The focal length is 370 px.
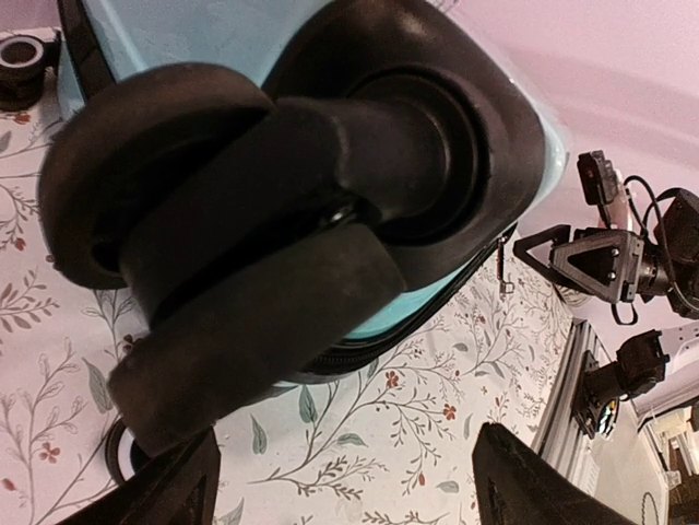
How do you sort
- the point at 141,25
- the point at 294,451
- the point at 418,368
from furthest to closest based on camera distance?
the point at 418,368 → the point at 294,451 → the point at 141,25

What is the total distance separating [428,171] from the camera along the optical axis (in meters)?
0.069

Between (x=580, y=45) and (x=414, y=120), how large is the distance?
769mm

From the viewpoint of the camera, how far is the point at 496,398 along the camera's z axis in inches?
14.77

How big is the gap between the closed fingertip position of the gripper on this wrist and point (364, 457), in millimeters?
185

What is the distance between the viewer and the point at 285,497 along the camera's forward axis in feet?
0.667

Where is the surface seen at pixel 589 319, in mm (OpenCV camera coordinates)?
(541, 138, 702)

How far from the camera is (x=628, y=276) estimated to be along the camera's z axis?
0.884 feet

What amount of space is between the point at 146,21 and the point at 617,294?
14.76 inches

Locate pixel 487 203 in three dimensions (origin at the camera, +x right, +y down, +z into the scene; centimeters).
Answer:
(3.1, -1.2, 7.7)

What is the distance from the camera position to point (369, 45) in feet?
0.256

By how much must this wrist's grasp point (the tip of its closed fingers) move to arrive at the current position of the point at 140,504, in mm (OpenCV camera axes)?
(-40, -4, -40)

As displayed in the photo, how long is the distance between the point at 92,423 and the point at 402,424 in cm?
23.2

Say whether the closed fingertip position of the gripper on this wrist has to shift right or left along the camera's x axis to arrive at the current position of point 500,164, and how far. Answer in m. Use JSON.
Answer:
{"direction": "right", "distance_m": 0.033}

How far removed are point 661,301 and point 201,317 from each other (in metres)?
0.875

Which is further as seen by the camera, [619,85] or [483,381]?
[619,85]

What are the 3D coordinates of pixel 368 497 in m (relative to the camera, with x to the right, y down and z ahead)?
(0.016, 0.174, 0.233)

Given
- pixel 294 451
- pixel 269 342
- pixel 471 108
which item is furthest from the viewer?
pixel 294 451

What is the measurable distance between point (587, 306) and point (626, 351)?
0.256 m

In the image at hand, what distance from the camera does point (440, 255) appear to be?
8.7 cm

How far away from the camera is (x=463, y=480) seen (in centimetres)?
28.6

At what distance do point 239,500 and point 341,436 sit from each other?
90 mm

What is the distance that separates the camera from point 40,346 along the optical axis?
165 mm

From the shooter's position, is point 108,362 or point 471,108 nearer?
point 471,108

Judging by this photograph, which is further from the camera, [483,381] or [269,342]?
[483,381]

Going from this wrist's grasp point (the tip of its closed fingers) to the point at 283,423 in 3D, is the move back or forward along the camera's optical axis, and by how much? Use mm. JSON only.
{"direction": "forward", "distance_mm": 140}

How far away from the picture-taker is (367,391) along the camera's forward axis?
0.942 feet
